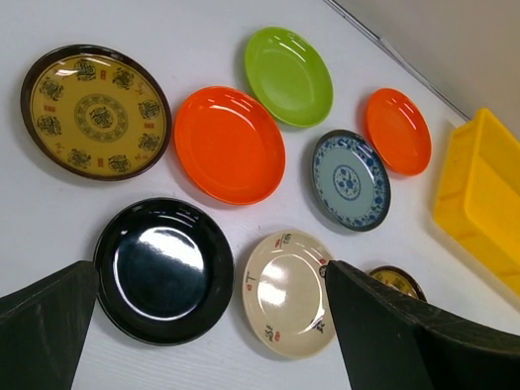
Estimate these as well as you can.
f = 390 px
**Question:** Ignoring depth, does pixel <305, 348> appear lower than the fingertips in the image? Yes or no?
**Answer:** Yes.

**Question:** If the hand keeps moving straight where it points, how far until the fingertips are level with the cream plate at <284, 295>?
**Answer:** About 148 mm.

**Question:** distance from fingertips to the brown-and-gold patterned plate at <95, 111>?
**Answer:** About 315 mm.

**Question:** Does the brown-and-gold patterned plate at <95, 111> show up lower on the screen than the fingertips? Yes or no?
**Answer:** No.

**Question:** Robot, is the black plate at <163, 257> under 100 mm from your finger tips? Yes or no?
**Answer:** No.

